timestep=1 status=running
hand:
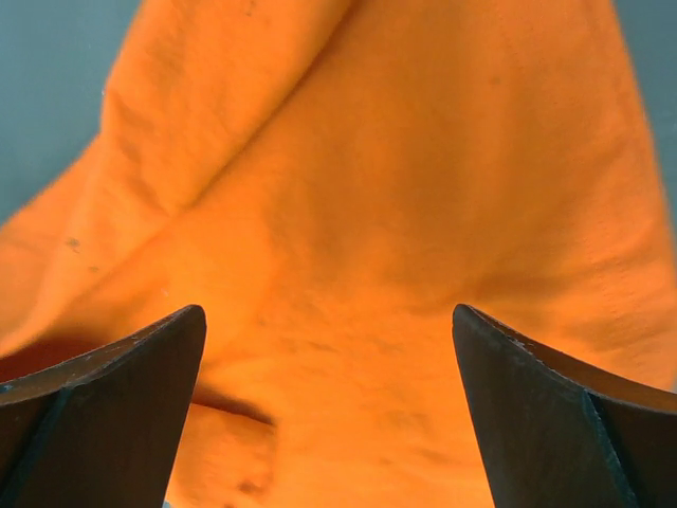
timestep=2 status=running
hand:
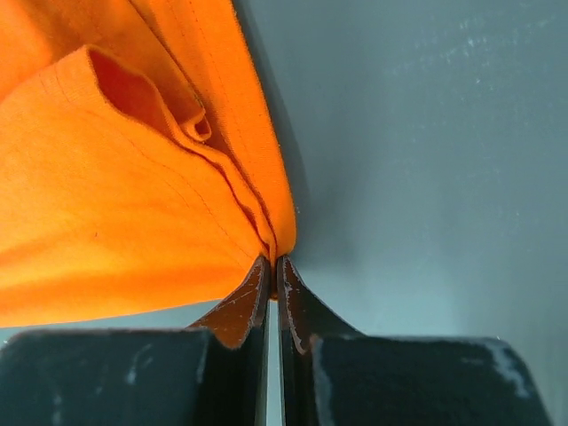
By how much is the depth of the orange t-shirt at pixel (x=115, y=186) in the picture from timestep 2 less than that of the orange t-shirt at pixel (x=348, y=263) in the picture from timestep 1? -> 3.6 centimeters
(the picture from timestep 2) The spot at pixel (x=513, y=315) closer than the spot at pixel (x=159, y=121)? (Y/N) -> N
